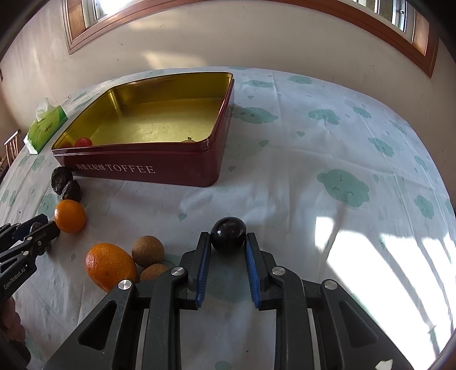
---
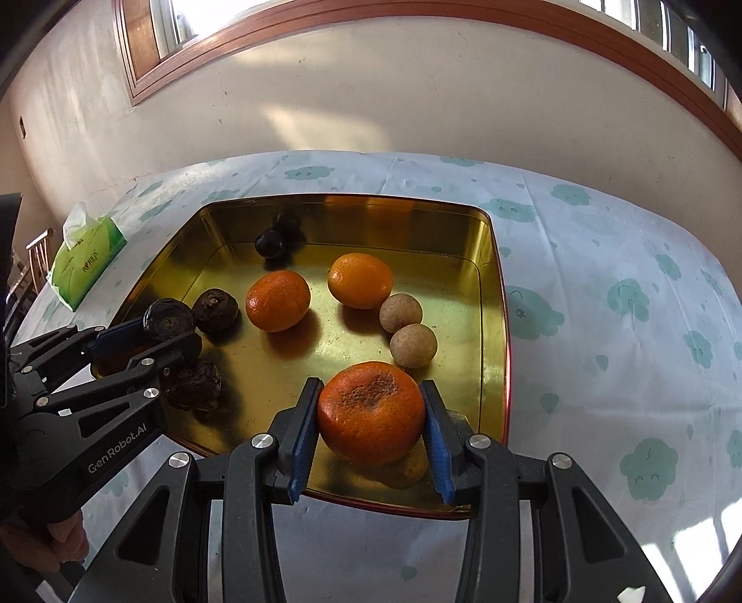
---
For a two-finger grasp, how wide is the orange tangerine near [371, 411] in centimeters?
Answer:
3.8 centimeters
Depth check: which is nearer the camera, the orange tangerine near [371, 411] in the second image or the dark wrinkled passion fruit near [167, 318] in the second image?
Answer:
The orange tangerine
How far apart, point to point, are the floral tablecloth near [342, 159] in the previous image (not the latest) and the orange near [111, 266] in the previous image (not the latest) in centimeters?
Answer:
24.9 centimeters
